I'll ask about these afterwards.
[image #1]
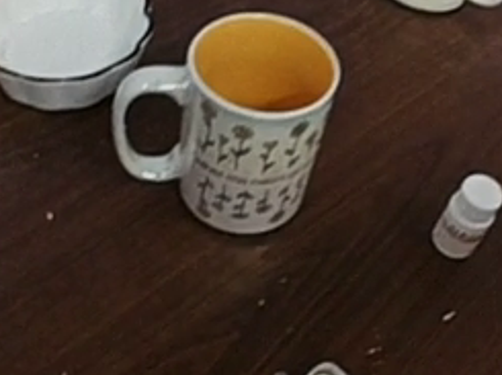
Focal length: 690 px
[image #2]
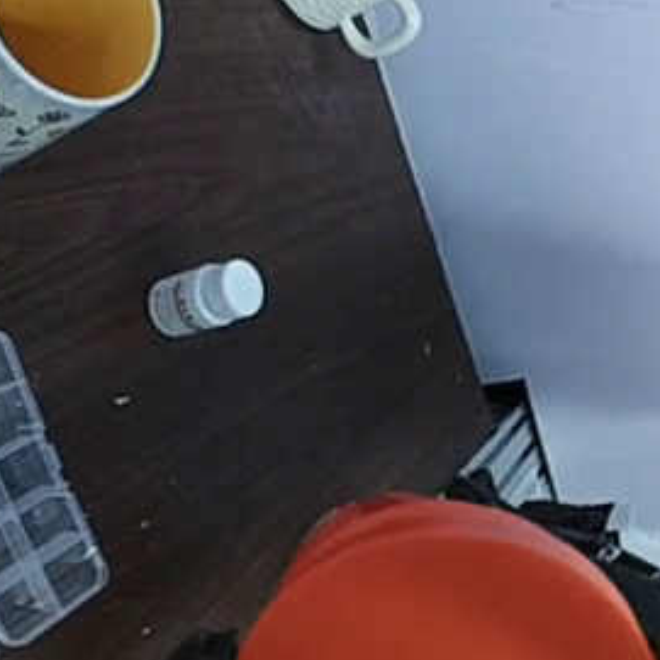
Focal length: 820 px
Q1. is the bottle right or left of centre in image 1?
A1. right

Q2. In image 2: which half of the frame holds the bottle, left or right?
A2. left

